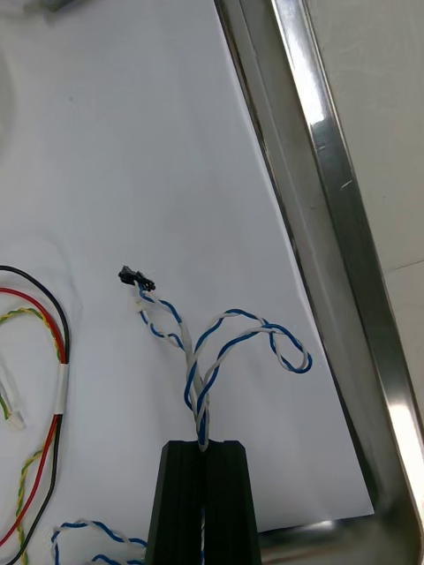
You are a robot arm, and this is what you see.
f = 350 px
The point at x=376, y=545 lies at roughly 0.149 meters from the camera.
The estimated depth of the tray wall at x=326, y=222 from the camera is 0.124 meters.
The point at x=117, y=482 sits 0.167 meters from the camera.
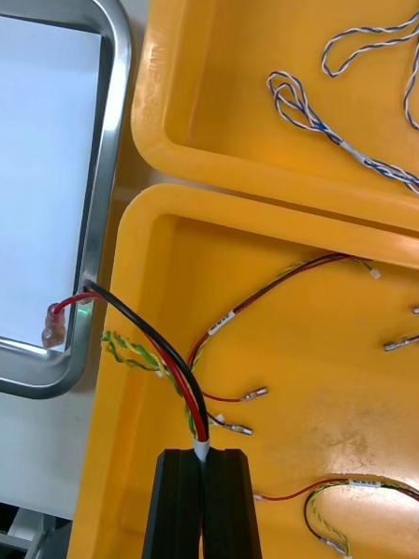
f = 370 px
The metal tray at x=109, y=123 lies at roughly 0.208 meters from the camera.
The estimated depth of the point at x=208, y=102 from the camera is 0.229 meters.
The point at x=28, y=544 sits 0.519 meters from the camera.
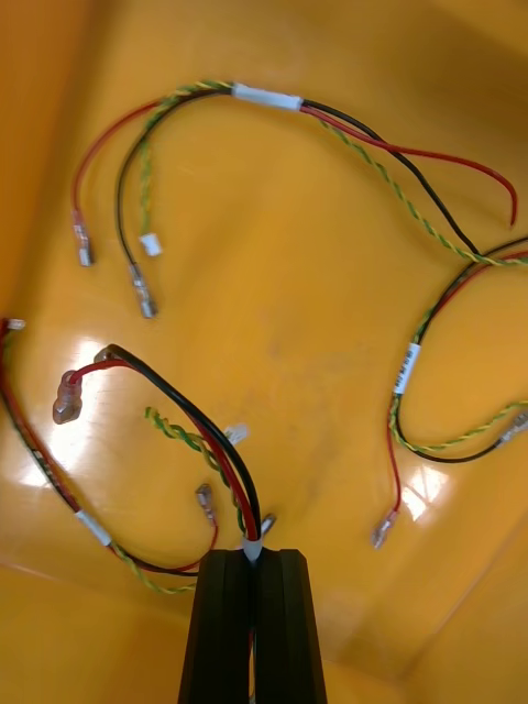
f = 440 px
The point at x=391, y=490 lies at roughly 0.212 meters from the camera.
The estimated depth of the point at x=261, y=67 from the camera is 0.155 meters.
The point at x=347, y=589 sits 0.232 meters from the camera.
